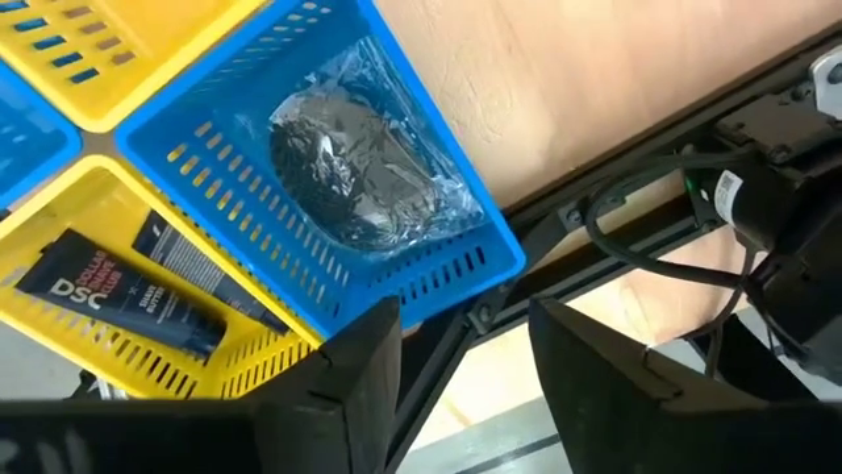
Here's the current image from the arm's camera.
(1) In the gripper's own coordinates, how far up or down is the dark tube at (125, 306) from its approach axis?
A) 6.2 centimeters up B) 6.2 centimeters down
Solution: B
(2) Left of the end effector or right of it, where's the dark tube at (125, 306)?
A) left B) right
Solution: A
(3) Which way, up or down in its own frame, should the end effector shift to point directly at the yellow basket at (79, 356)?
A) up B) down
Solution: B
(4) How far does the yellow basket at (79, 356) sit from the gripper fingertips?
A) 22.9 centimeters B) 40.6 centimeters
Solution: A
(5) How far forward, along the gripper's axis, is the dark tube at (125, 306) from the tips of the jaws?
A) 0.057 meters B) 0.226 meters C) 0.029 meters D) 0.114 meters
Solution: D
